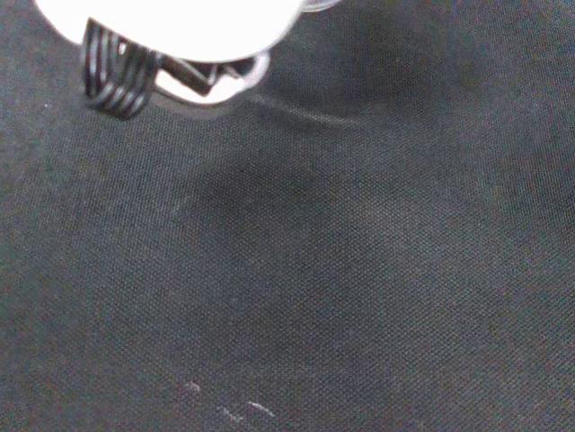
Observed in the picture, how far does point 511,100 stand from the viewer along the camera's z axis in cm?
15.3

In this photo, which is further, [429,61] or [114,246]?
[429,61]

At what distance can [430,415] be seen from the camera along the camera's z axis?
117mm

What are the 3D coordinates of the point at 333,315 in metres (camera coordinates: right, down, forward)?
(0.010, 0.023, 0.125)

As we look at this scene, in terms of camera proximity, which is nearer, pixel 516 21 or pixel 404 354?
pixel 404 354

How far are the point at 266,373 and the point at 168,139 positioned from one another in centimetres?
6.5

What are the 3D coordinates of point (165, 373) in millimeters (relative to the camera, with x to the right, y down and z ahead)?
(-27, 34, 118)

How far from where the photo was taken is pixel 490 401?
0.119 m

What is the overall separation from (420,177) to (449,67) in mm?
38

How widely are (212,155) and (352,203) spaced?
0.038 meters

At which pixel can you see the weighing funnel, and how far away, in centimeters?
[297,112], 14.8 centimeters

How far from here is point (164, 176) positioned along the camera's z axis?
5.43 inches

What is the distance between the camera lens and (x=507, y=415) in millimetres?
118

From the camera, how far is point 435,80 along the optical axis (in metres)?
0.154

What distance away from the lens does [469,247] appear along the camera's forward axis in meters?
0.134

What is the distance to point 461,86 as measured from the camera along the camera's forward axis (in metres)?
0.154

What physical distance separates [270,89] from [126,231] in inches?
2.15
